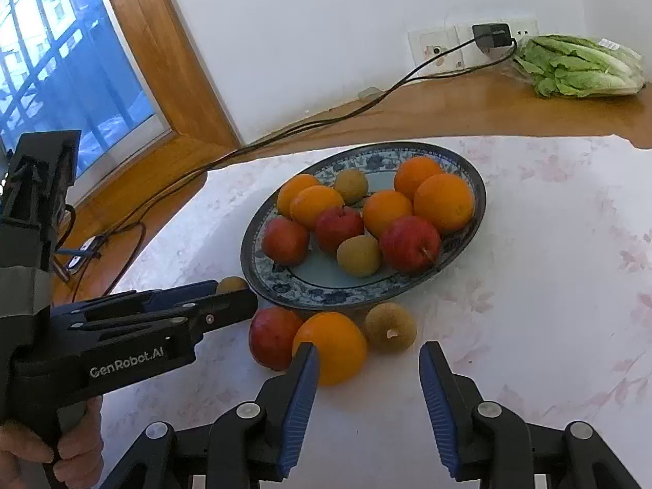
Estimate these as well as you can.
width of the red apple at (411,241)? About 30 millimetres
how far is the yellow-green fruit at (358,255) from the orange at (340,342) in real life About 55 millimetres
